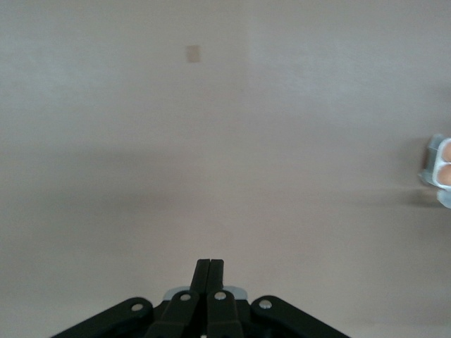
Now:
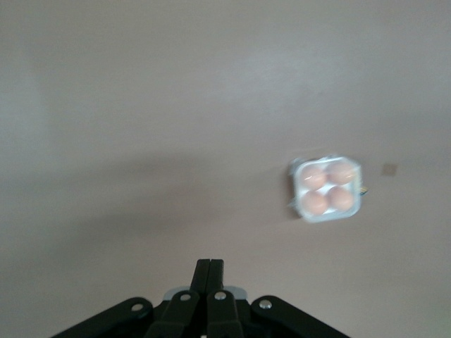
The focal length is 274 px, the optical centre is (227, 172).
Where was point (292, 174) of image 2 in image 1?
[430, 147]
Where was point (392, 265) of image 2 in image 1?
out of view
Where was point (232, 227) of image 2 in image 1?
[365, 184]
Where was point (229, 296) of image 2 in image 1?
on the gripper
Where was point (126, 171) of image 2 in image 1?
[291, 115]
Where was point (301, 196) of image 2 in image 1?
[438, 168]
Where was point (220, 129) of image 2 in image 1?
[381, 95]
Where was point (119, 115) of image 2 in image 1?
[300, 65]
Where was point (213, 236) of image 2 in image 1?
[346, 189]
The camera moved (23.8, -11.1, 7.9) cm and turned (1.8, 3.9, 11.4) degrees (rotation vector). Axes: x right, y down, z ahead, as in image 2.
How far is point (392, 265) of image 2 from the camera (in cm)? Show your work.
In image 1: out of view, so can't triangulate
Estimated depth ≈ 56.0 cm
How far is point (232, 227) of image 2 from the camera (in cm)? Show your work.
In image 1: (365, 184)
Lens distortion: small
Corrected for the turn = (365, 184) rotated by (-1.8, -3.9, -11.4) degrees = (343, 167)
Disparity in x = 343 - 232 = 111 px
Pixels from centre = 343 - 227 = 116 px
Depth = (focal length × move right - pixels from centre × move ahead) / disparity = (274 × 23.8 - 116 × 7.9) / 111 = (6521.2 - 916.4) / 111 = 5604.8 / 111 = 50.5 cm
